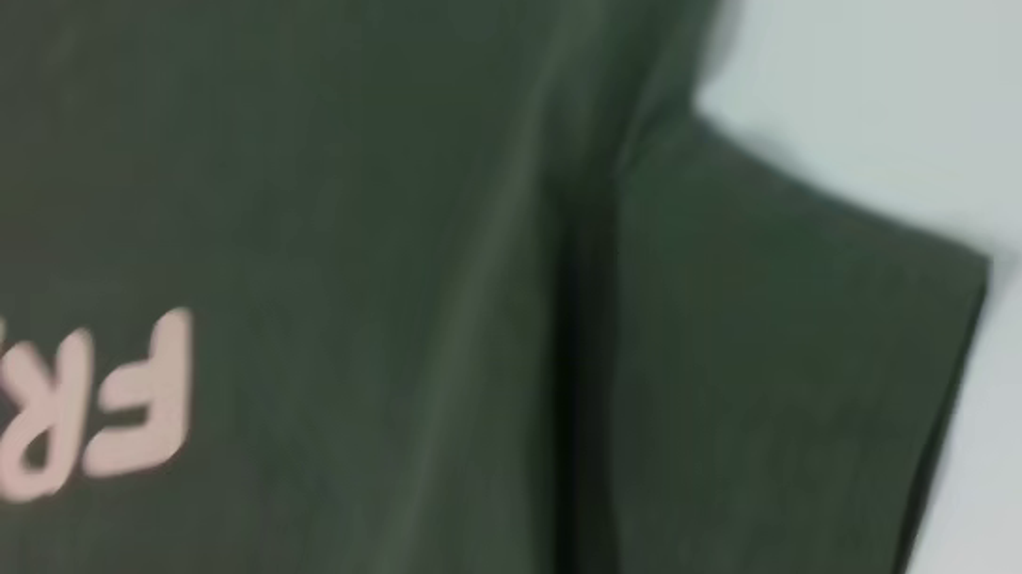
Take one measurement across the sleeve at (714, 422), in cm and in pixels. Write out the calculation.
Real size ~ 8.4 cm
Opposite edges: (597, 388), (927, 484)
Size in pixels = sqrt((927 - 597)**2 + (484 - 388)**2) = 344 px
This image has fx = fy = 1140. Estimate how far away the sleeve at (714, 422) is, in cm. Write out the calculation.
Depth = focal length * real size / size in pixels = 1140 * 8.4 / 344 = 27.8 cm
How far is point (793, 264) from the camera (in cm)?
28.8
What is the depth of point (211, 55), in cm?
38.3
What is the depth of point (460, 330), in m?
0.291
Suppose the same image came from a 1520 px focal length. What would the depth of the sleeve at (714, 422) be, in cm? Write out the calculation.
Depth = focal length * real size / size in pixels = 1520 * 8.4 / 344 = 37.1 cm
